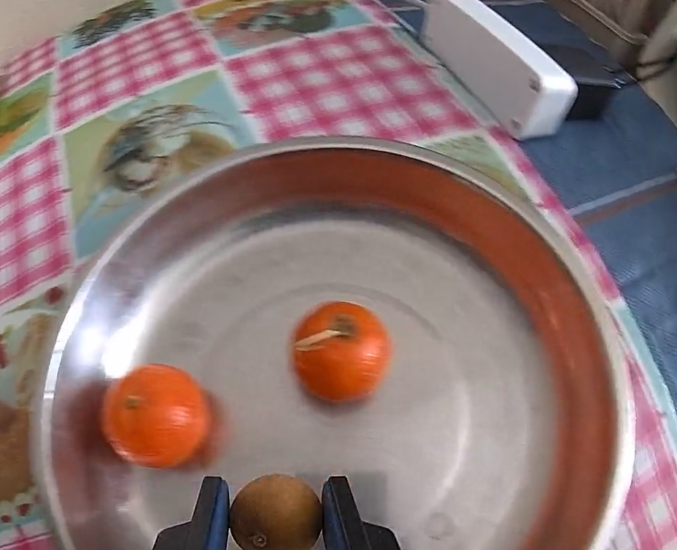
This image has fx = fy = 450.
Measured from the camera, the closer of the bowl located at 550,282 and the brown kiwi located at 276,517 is the brown kiwi.
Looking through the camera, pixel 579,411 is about 6.1 in away.
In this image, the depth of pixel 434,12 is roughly 10.4 in.
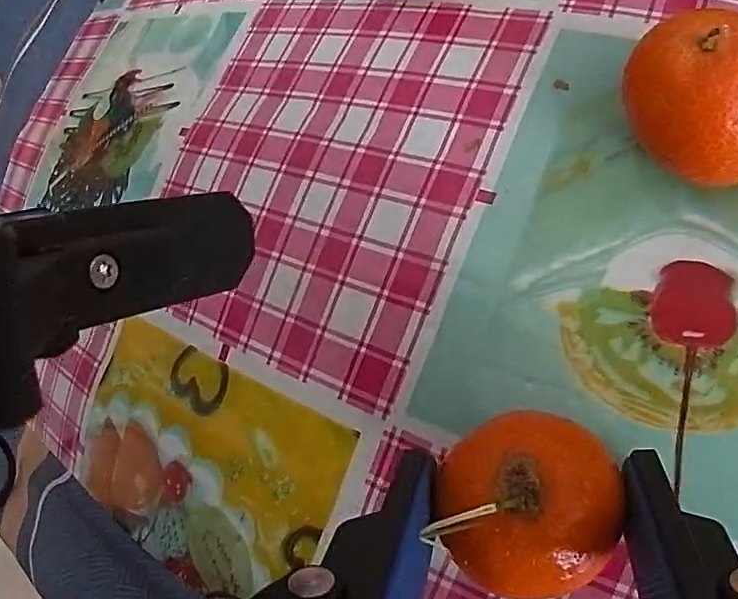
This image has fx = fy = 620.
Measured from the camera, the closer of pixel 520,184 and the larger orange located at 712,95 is the larger orange located at 712,95.
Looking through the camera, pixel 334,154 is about 7.0 in away.
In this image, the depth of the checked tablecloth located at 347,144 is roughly 7.0 in.
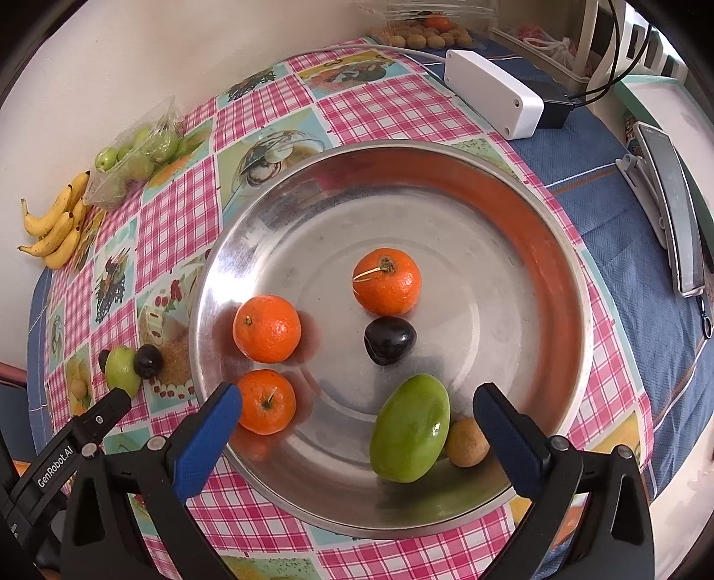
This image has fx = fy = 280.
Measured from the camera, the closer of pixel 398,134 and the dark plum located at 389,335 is the dark plum located at 389,335.
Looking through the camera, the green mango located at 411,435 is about 4.3 in away.
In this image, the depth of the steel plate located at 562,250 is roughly 4.5 in.
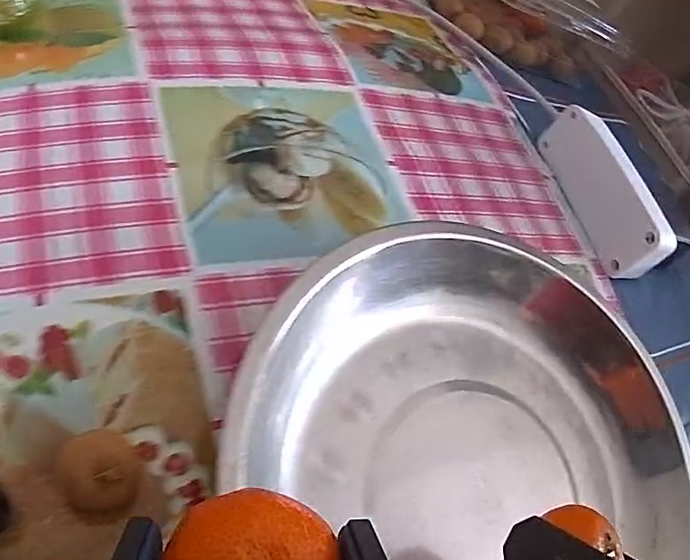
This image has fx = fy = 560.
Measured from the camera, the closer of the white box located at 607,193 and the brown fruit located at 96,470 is the brown fruit.
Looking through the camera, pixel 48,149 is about 8.7 in away.
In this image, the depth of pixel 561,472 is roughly 9.2 in.
